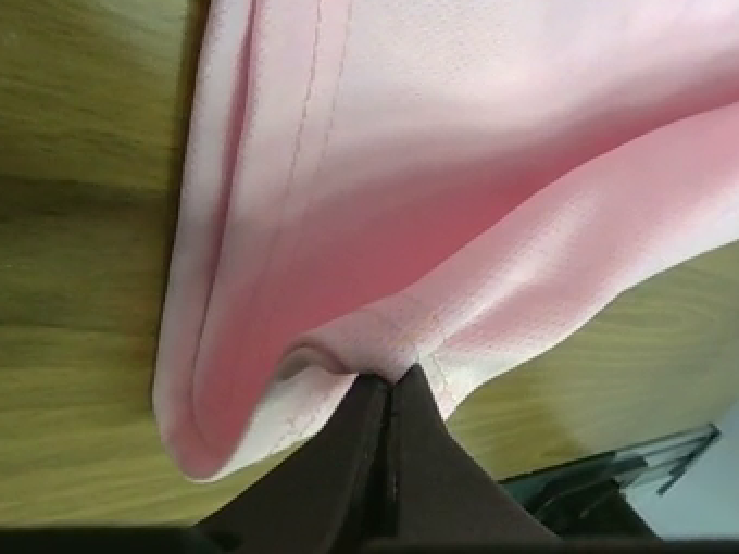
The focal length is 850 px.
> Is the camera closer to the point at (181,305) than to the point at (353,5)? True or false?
False.
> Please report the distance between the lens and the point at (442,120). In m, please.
0.166
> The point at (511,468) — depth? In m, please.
0.418
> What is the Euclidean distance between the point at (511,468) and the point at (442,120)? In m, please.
0.287
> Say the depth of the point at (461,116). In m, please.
0.169
